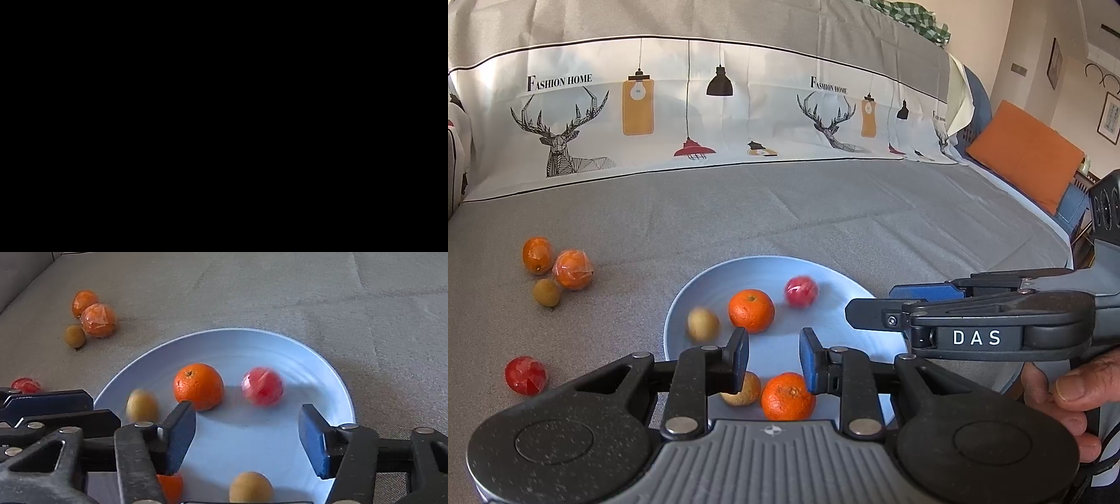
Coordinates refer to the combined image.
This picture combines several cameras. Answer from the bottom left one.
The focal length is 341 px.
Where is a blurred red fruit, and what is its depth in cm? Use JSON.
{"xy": [262, 385], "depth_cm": 23.8}
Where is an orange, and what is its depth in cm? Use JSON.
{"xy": [199, 385], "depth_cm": 24.4}
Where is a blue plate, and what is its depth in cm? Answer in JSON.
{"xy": [330, 389], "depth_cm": 23.0}
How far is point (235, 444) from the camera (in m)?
0.23
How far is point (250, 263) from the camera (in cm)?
42.2
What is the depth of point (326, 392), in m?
0.23
